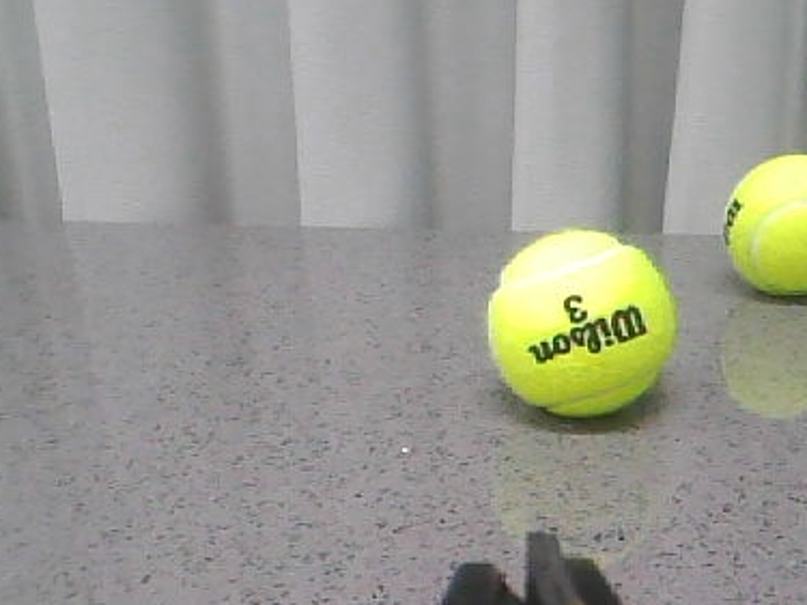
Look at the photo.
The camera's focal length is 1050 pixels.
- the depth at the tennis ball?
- I'd estimate 373 mm.
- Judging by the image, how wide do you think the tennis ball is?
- roughly 71 mm
